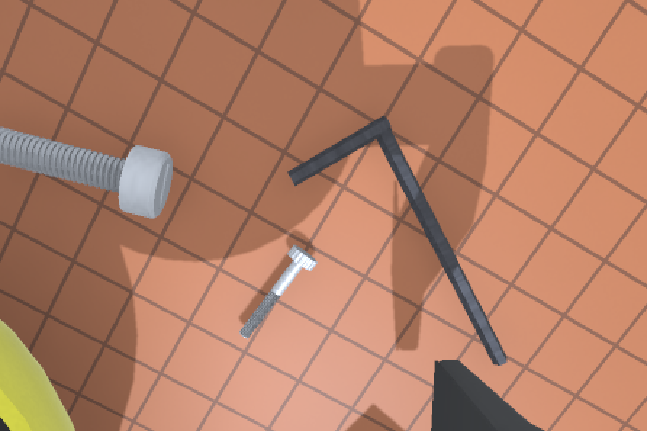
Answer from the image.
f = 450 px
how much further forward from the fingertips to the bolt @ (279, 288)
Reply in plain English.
That'd be 18 mm.
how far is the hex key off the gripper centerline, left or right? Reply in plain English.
It's 44 mm to the right.
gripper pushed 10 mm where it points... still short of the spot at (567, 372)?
Yep
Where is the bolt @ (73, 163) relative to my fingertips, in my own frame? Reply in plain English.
Roughly 34 mm to the left, 52 mm up and 13 mm forward.
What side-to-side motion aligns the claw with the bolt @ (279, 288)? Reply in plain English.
Should be 11 mm to the right.
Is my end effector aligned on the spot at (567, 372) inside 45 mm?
Nope
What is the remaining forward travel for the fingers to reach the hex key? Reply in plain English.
19 mm ahead.
